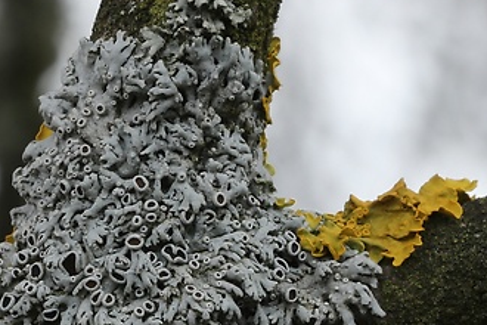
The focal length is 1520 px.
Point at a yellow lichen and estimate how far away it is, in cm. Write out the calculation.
Location: (384, 220)
Edge pixels: (301, 245), (474, 188)
Size in pixels = sqrt((474 - 301)^2 + (245 - 188)^2) = 182 px
True size ≈ 2.7 cm
Depth = focal length * true size / size in pixels = 1520 * 2.7 / 182 = 22.5 cm
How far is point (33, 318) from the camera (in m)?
0.220
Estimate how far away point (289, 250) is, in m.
0.225
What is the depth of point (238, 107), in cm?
22.7
